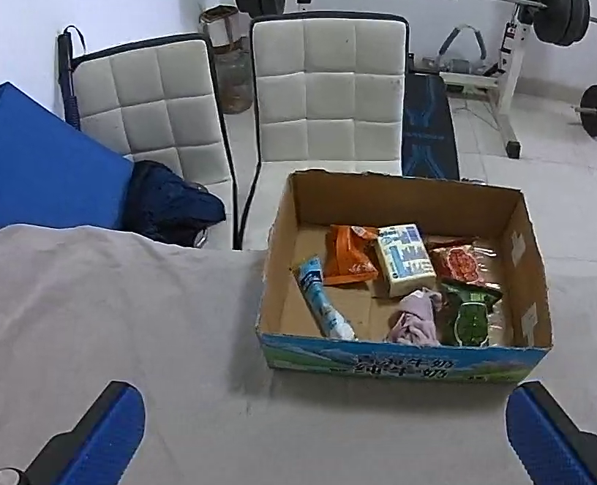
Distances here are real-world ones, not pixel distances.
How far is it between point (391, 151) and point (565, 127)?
1474 mm

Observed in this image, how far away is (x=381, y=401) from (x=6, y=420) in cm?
52.6

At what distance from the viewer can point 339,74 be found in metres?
1.097

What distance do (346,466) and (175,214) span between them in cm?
78.5

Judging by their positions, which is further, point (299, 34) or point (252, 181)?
point (252, 181)

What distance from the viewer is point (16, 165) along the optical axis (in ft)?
2.583

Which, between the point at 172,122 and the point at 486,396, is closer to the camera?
the point at 486,396

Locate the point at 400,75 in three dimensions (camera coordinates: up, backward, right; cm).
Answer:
(42.7, -107.0, 25.6)

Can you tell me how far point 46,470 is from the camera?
0.074 m

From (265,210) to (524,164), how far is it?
1351 mm

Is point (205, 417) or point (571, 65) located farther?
point (571, 65)

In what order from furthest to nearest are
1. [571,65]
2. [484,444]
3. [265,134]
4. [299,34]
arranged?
[571,65] → [265,134] → [299,34] → [484,444]

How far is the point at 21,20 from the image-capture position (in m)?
0.783

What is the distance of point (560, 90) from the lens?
2170 millimetres

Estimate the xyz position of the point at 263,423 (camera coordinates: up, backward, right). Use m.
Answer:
(-0.220, -0.516, -0.044)

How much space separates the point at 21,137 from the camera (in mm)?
799

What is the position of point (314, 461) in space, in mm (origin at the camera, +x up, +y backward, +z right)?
(-257, -483, 17)

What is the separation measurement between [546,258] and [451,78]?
1081 mm

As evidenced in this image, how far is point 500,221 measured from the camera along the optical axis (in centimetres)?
63.3

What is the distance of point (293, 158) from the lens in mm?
1269

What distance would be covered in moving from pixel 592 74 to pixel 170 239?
241.2 centimetres

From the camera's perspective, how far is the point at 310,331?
1.918 feet

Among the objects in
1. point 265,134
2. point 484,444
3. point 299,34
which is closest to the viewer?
point 484,444
